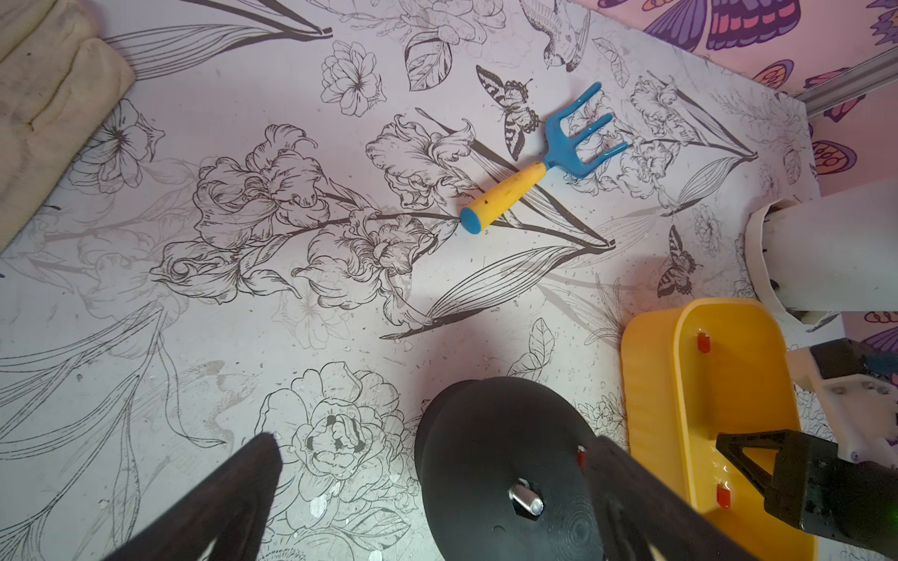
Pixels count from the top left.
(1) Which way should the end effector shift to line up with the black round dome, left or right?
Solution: Right
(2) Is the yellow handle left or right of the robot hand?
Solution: Right
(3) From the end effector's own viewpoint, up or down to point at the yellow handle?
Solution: Up
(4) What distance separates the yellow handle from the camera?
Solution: Roughly 276 millimeters
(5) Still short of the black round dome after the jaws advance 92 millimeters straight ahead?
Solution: No
